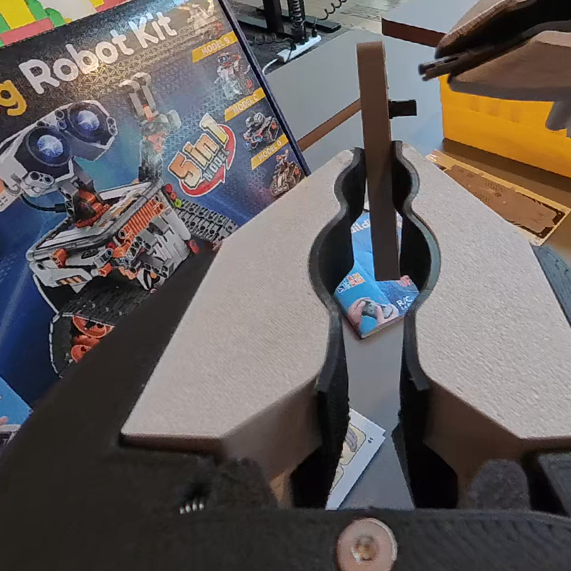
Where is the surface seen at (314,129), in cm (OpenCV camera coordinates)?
(3.7, -19.7, 61.1)

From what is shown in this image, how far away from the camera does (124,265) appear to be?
34.8 cm

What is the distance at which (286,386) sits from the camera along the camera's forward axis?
0.075 meters

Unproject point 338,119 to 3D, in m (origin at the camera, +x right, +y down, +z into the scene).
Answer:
(0.069, -0.218, 0.627)

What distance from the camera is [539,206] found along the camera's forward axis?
46.5cm

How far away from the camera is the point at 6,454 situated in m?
0.075

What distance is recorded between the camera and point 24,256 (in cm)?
31.3

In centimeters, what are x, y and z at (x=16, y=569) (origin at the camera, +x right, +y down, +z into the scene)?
(-2.6, 2.8, 6.5)

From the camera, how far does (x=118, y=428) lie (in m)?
0.075

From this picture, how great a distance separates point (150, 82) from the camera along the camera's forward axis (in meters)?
0.341

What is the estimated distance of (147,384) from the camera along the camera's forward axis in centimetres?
7.9

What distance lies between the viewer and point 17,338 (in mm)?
318
